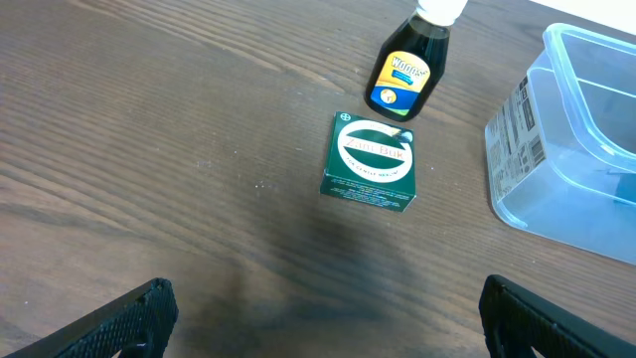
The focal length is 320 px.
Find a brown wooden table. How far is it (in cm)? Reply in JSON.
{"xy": [149, 149], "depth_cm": 22.9}
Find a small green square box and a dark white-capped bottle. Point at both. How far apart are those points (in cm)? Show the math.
Small green square box: pixel (370, 163), depth ~ 22.6 cm
Dark white-capped bottle: pixel (403, 81), depth ~ 25.9 cm
Gap in the image plane ~ 7.5 cm
Depth gap = 25.9 - 22.6 = 3.3 cm
Distance = sqrt(gap in the image plane**2 + depth gap**2) = sqrt(7.5**2 + 3.3**2) = 8.2 cm
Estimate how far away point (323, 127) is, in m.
0.270
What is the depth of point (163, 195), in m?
0.212
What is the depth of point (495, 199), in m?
0.252
